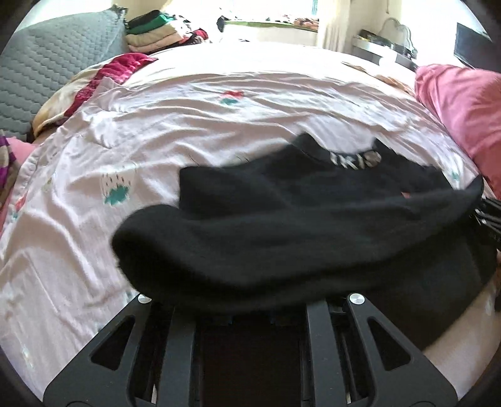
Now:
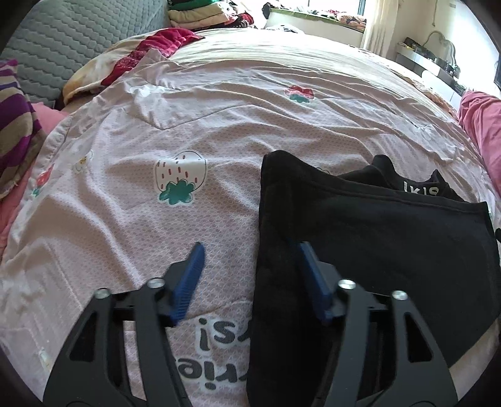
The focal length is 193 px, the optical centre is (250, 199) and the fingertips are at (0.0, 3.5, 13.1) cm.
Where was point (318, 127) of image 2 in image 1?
[240, 122]
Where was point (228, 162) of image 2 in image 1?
[153, 164]
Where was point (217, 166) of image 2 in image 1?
[144, 169]
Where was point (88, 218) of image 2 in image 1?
[53, 225]
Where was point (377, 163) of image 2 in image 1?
[295, 141]
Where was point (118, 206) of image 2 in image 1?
[74, 212]
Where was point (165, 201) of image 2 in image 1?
[108, 203]
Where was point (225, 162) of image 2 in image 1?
[151, 164]
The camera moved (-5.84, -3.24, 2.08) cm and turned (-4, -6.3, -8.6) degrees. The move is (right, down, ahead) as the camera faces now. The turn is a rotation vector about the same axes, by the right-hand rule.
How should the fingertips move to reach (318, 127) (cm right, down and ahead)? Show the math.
Same point in image 1: (240, 122)
Lens distortion: too large to triangulate
Depth by eye ~ 22.2 cm
Right of the camera ~ 8.6 cm
Down from the camera ~ -9.1 cm
Offset = (right, down, depth) - fingertips = (8.6, -9.1, 22.2) - (0.0, 3.5, 13.1) = (8.6, -12.6, 9.1) cm
Between the fingers? no
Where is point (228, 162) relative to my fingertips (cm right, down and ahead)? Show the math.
Same point in image 1: (153, 164)
Lens distortion: too large to triangulate
Depth by eye ~ 18.2 cm
Right of the camera = (x - centre x) * depth / focal length = (228 - 250) * 18.2 / 193 = -2.1 cm
Down from the camera = (y - centre y) * depth / focal length = (162 - 199) * 18.2 / 193 = -3.5 cm
Offset = (right, down, depth) - fingertips = (-2.1, -3.5, 18.2) - (0.0, 3.5, 13.1) = (-2.1, -7.0, 5.1) cm
Between the fingers? no
